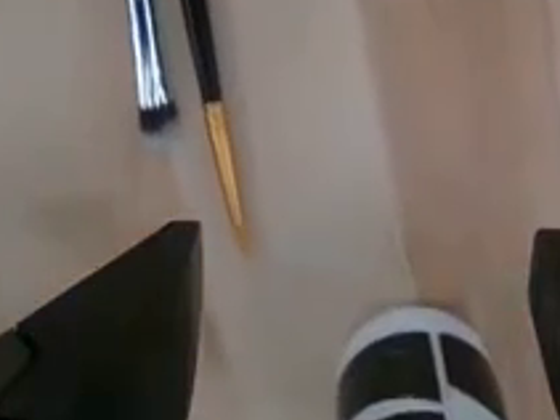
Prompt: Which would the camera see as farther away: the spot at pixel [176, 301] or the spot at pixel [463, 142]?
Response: The spot at pixel [463, 142] is further.

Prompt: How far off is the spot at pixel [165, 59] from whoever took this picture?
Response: About 0.170 m from the camera.

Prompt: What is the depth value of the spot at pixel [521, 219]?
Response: The depth is 0.179 m.

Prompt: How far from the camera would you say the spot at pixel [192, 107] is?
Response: It's 0.173 m away.

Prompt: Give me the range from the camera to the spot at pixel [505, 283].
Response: I'd say 0.185 m.

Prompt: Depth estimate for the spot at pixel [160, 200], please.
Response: 0.182 m from the camera.

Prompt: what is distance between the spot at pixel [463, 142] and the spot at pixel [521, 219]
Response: They're about 0.021 m apart.

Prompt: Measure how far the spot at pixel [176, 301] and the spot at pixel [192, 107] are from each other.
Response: roughly 0.088 m

